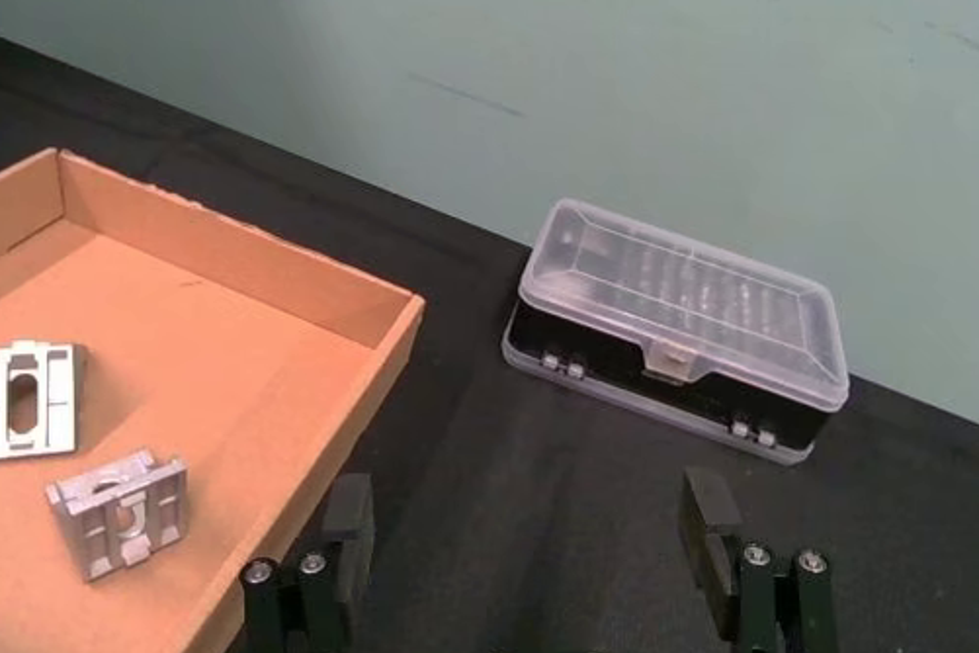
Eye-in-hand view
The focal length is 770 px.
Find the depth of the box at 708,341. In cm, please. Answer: 35.0 centimetres
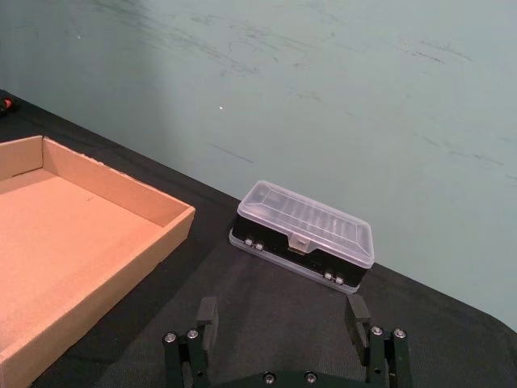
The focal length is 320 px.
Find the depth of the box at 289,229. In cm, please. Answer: 33.6 centimetres
